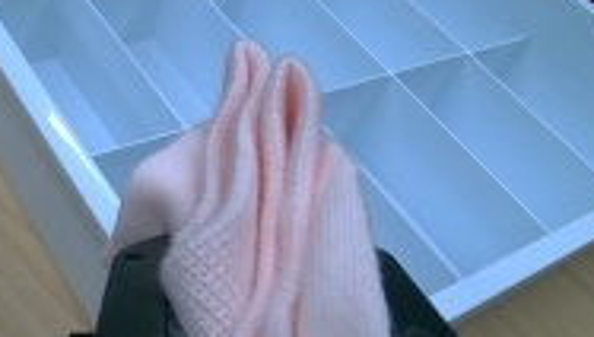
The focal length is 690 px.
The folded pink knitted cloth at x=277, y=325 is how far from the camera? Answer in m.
approx. 0.079 m
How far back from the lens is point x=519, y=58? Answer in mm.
approx. 424 mm
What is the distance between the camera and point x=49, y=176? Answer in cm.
approx. 24.5 cm
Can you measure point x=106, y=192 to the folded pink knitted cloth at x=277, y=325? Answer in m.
approx. 0.134 m
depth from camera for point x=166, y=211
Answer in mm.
approx. 99 mm
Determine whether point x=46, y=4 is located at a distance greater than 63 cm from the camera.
no
